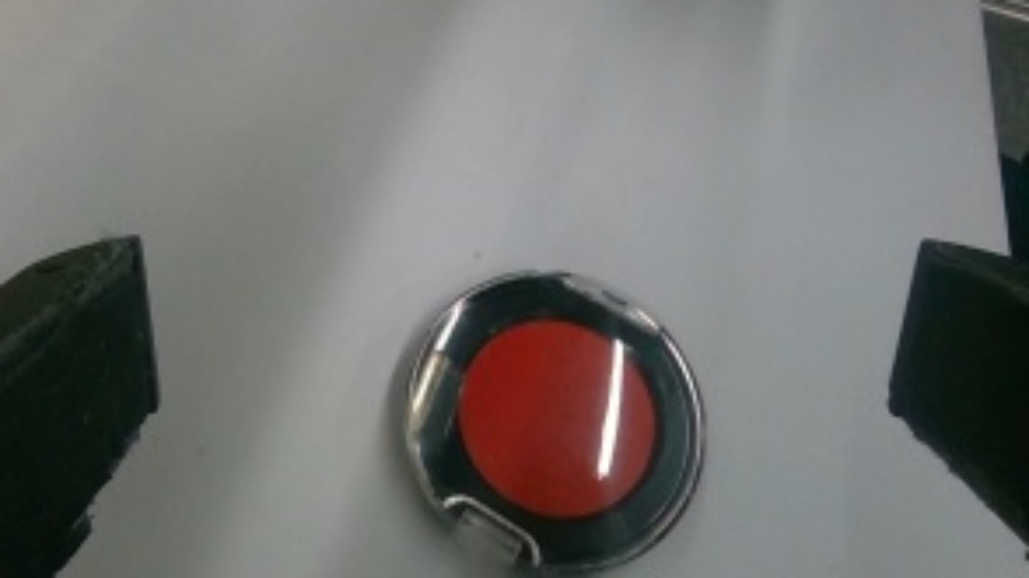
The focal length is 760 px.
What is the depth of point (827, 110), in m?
0.214
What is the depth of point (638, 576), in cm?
14.8
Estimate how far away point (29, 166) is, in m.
0.181
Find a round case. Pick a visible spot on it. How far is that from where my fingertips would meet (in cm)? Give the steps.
Where the fingertips would meet: pixel (520, 264), depth ≈ 11.4 cm
Round case: pixel (558, 422), depth ≈ 15.4 cm
Forward = object depth - fingertip depth = 15.4 - 11.4 = 4.0 cm
Right of the fingertips ≈ 1.1 cm
Down from the fingertips ≈ 3.5 cm
Straight-line distance = √(forward² + right² + down²) = √(4.0² + 1.1² + 3.5²) = 5.4 cm
